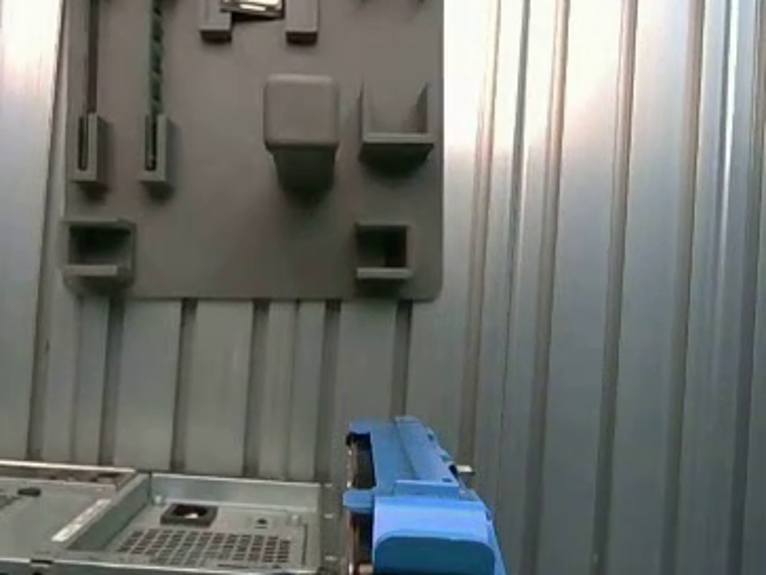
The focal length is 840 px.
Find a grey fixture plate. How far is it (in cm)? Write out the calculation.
Position in the image: (243, 163)
Edge pixels: (70, 103), (440, 103)
Span in the image = 440 - 70 = 370 px
True span ≈ 20.0 cm
Depth = focal length * true span / span in the image = 840 * 20.0 / 370 = 45.4 cm
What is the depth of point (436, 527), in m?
0.12
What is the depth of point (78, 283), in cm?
45.8
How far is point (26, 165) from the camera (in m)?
0.46
